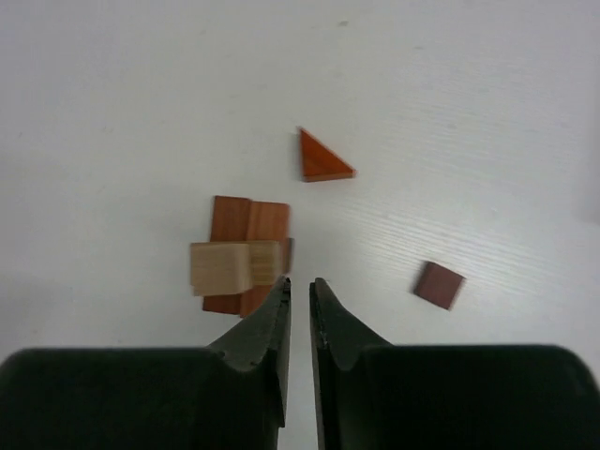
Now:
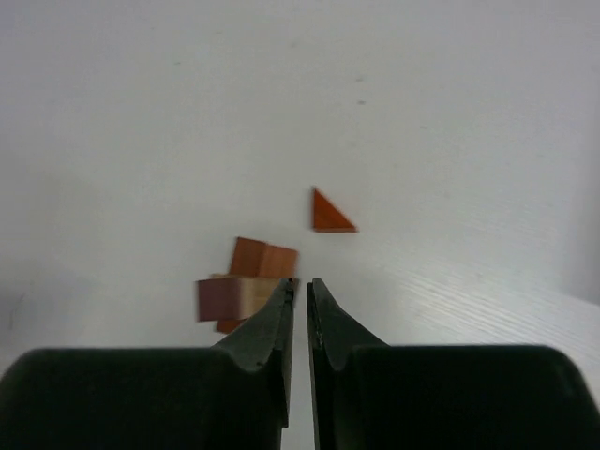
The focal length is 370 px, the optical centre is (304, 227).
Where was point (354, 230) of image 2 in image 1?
[352, 174]
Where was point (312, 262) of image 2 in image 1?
[307, 218]
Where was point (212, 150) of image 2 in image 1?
[170, 96]
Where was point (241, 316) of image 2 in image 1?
[236, 289]
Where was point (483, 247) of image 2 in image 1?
[496, 180]
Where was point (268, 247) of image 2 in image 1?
[254, 203]
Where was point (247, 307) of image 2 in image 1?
[242, 279]
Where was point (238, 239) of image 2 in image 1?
[217, 198]
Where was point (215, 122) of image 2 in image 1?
[169, 61]
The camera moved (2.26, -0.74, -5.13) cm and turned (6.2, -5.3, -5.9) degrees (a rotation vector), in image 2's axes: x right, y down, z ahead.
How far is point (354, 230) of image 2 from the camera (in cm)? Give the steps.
Match in image 1: (352, 174)
Lens distortion: small
Corrected for the turn = (352, 174) rotated by (-6.2, 5.3, 5.9) degrees = (390, 221)
Disparity in x = 390 - 354 = 36 px
Pixels from centre = 390 - 304 = 86 px
Depth = (focal length × move right - pixels from centre × move ahead) / disparity = (370 × 2.26 - 86 × (-5.13)) / 36 = (836.2 - (-441.18)) / 36 = 1277.38 / 36 = 35.5 cm
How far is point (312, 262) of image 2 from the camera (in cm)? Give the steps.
Match in image 1: (307, 218)
Lens distortion: small
Corrected for the turn = (307, 218) rotated by (-6.2, 5.3, 5.9) degrees = (340, 260)
Disparity in x = 340 - 312 = 28 px
Pixels from centre = 340 - 304 = 36 px
Depth = (focal length × move right - pixels from centre × move ahead) / disparity = (370 × 2.26 - 36 × (-5.13)) / 28 = (836.2 - (-184.68)) / 28 = 1020.88 / 28 = 36.5 cm
